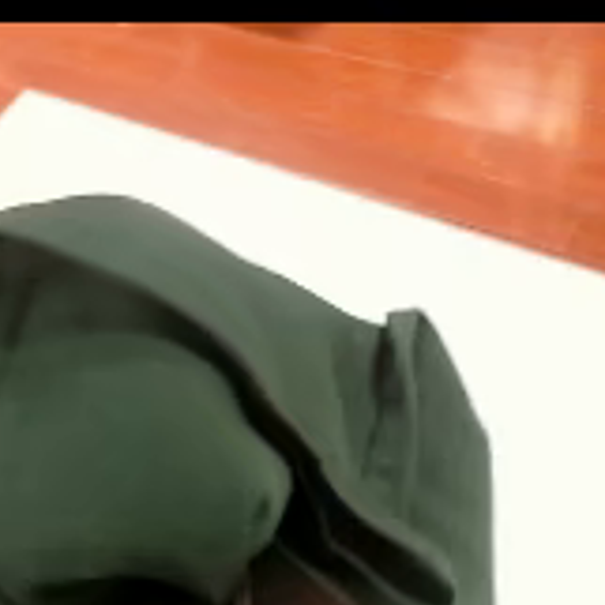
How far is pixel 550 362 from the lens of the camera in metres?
0.673

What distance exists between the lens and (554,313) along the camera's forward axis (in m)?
0.696

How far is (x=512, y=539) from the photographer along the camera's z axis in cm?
59.8

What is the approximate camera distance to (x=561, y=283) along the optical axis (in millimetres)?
711

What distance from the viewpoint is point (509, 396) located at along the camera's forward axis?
66.1cm

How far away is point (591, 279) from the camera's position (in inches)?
27.93
